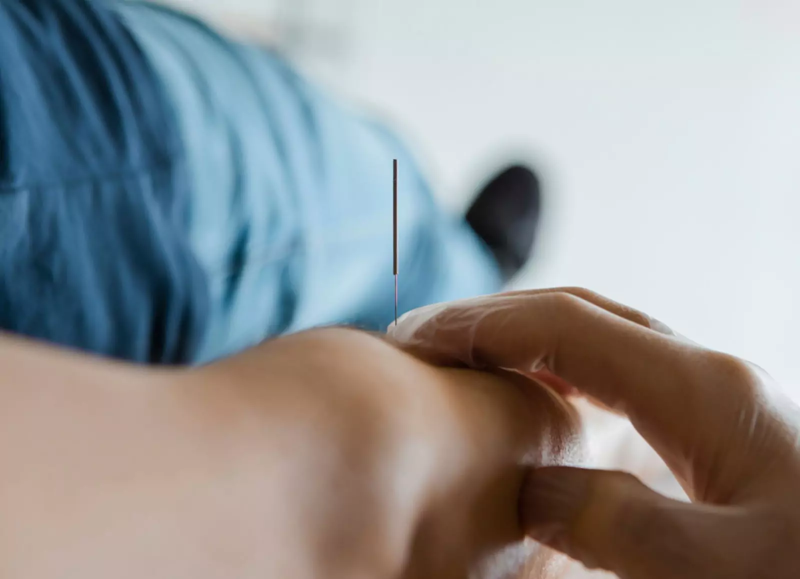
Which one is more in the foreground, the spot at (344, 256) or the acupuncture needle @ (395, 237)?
acupuncture needle @ (395, 237)
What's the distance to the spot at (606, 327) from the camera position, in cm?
20.4
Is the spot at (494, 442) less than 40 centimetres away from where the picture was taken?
Yep.
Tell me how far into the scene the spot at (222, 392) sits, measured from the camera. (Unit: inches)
6.5
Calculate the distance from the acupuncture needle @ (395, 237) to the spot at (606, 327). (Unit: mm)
61
